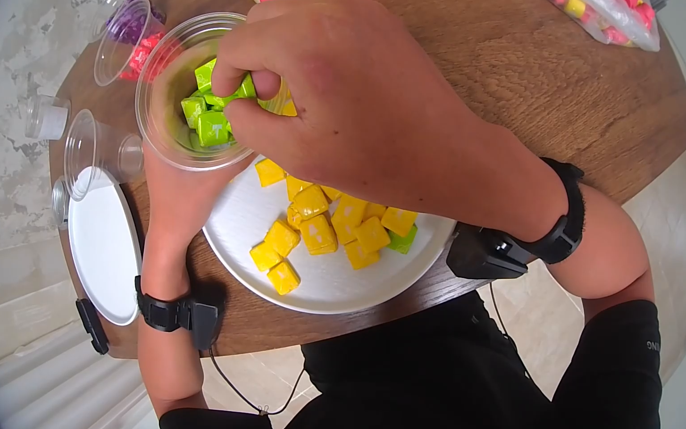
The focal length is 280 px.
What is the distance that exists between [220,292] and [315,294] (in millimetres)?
112

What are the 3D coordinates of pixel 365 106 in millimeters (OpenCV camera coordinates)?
(7, -34, 83)

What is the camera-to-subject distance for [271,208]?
0.751ft

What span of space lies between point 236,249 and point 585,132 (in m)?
0.35

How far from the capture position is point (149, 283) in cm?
20.3

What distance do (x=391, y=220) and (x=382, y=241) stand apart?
0.02 meters

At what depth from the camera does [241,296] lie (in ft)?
0.84

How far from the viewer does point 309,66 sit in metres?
0.07

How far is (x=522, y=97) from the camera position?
190 millimetres

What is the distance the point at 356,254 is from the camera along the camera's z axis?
0.21 m

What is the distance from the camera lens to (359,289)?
0.22m

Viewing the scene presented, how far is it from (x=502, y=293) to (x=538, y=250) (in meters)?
1.01

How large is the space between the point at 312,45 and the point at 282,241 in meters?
0.17

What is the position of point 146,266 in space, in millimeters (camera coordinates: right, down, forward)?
(-183, 51, 204)

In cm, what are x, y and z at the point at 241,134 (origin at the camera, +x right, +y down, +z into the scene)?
(-4.4, -3.4, 11.1)

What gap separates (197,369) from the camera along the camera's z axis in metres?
0.27

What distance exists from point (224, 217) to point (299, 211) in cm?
7.5

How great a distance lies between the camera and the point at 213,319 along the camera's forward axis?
0.756 ft
